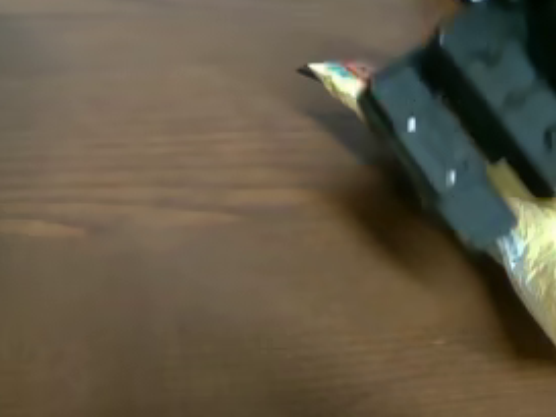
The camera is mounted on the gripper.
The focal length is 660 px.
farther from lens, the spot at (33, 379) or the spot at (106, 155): spot at (106, 155)
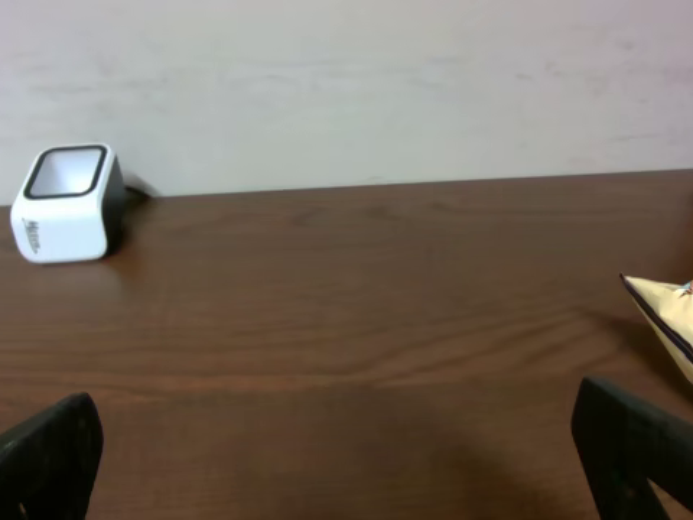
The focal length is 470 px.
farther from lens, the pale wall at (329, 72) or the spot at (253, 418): pale wall at (329, 72)
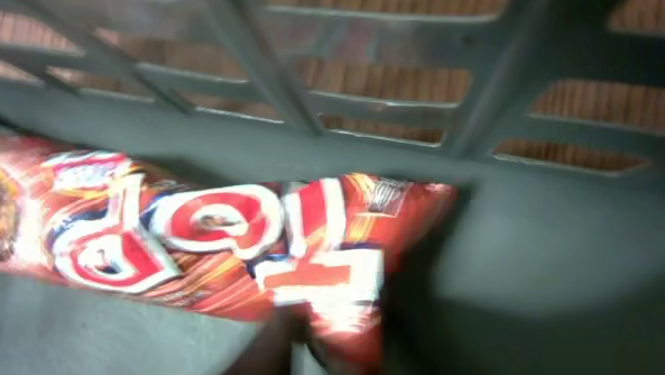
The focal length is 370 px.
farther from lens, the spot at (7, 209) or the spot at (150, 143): spot at (150, 143)
